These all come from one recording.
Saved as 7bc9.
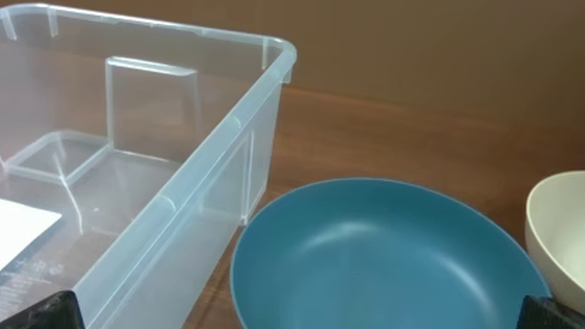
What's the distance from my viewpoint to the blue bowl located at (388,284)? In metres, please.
0.337 metres
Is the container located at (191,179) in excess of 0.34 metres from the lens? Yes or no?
no
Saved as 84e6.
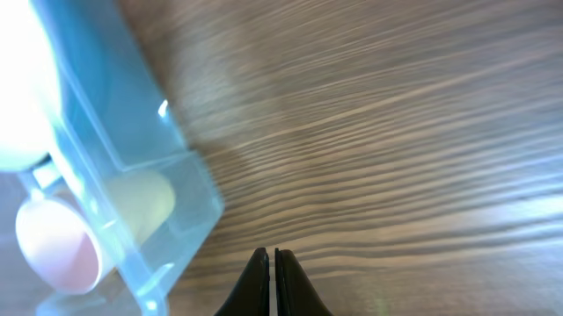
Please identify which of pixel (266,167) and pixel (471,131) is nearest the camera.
pixel (471,131)
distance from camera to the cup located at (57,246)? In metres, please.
0.201 metres
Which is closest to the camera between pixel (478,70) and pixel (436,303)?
pixel (478,70)
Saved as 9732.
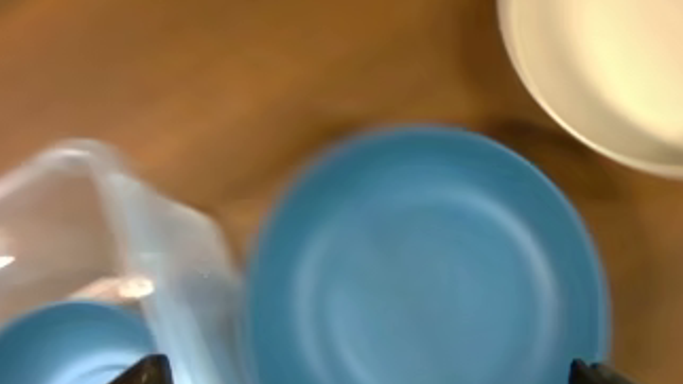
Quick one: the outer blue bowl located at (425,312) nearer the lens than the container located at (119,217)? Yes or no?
no
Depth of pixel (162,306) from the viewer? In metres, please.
0.324 metres
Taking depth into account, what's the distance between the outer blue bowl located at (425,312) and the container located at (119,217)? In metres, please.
0.187 metres
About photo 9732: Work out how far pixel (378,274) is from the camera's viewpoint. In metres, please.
0.428 metres
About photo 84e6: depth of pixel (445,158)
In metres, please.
0.222 metres
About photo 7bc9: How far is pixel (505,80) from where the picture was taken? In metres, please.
0.558 metres
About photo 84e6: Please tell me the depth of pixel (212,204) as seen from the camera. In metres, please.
0.286 metres
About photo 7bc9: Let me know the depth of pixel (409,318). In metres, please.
0.312 metres
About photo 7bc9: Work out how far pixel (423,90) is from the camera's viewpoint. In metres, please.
0.592 metres
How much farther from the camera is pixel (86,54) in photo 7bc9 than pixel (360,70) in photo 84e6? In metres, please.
0.206 metres
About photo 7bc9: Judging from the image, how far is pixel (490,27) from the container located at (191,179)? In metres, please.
0.461 metres
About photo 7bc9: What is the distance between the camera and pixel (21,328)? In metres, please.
0.078 metres
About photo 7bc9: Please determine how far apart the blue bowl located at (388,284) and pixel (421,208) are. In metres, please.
0.068 metres
